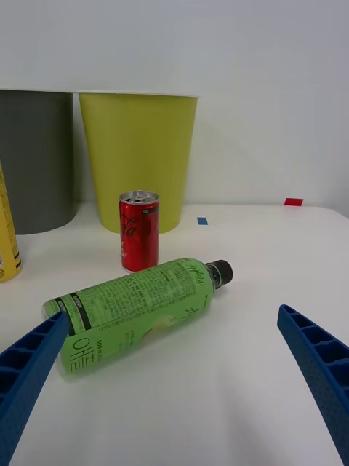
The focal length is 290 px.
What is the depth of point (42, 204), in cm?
47.5
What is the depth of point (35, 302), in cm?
33.0
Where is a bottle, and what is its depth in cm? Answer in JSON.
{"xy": [138, 306], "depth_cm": 25.4}
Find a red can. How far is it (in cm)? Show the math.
Pixel: (138, 230)
Edge pixels: (120, 231), (158, 231)
Size in the image = 158 - 120 = 38 px
Real size ~ 5.0 cm
Distance from the camera = focal length * real size / size in the image = 290 * 5.0 / 38 = 38.2 cm
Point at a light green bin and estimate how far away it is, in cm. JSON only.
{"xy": [137, 157], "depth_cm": 43.5}
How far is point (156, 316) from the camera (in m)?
0.26
